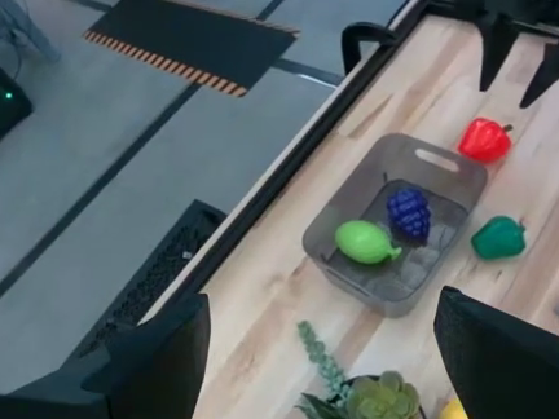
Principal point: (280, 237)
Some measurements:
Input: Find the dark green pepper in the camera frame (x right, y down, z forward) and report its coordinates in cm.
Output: 24.2, 0.7, 46.2
